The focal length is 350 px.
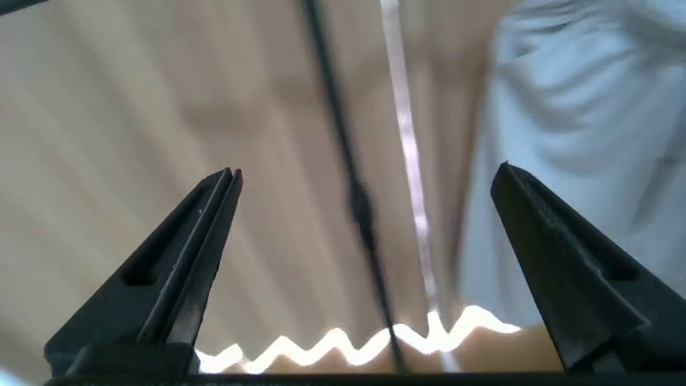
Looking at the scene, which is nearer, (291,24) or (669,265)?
(669,265)

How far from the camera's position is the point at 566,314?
0.368ft

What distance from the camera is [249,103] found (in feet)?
2.221

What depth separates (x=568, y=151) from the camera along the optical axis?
49.9cm

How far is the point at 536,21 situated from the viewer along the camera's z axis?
1.381ft

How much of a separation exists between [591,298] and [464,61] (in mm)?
613

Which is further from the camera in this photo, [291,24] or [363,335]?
[363,335]

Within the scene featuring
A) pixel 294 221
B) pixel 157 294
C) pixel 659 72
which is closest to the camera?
pixel 157 294

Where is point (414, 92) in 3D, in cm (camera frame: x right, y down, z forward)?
(13.3, -18.3, 63.1)

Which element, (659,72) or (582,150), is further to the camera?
(582,150)

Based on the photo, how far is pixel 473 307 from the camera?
3.632ft

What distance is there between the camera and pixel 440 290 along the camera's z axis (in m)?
1.026

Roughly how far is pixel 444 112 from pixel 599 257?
0.599 meters

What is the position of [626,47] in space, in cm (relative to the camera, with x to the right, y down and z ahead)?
(30.5, -15.6, 36.9)

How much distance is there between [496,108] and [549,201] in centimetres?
44.3

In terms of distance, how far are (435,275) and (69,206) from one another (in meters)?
0.937

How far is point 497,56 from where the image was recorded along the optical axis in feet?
1.600

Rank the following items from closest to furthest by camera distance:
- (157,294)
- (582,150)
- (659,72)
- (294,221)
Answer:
(157,294), (659,72), (582,150), (294,221)

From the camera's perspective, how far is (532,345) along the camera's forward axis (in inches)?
39.98

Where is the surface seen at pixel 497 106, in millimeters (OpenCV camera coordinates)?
(237, -132, 526)

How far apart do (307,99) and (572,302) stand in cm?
61.8

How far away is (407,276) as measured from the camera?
3.288 feet

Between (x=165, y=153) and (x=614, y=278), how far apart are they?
78.2 cm
